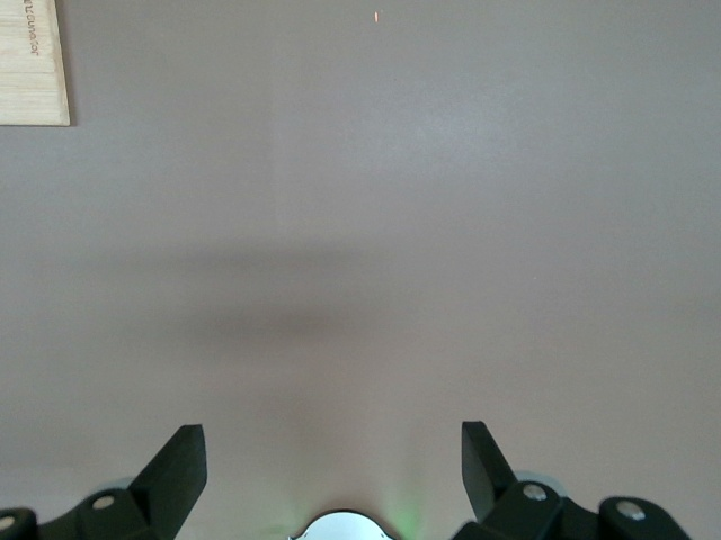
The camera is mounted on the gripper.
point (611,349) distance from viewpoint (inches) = 25.4
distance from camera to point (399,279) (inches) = 24.9
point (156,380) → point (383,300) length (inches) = 14.7
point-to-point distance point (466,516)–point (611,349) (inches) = 14.0
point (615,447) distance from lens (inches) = 26.6
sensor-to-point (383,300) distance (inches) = 25.1
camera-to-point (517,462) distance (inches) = 27.0
